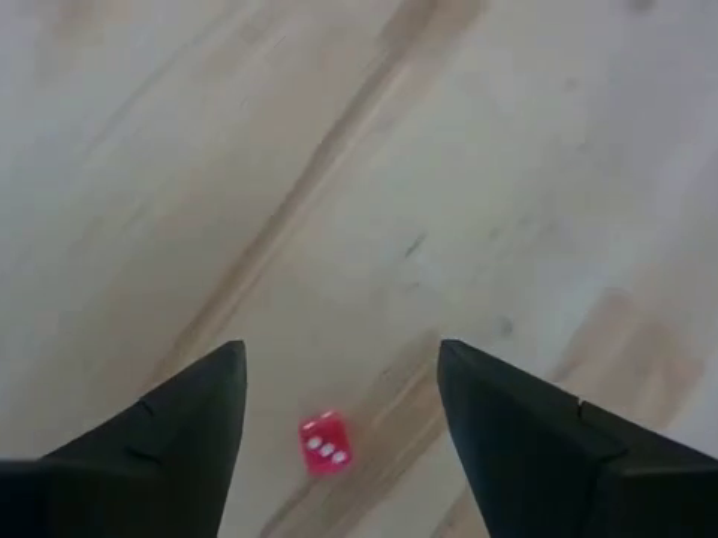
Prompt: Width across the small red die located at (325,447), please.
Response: 1.4 cm

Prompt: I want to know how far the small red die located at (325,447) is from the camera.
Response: 15.1 cm

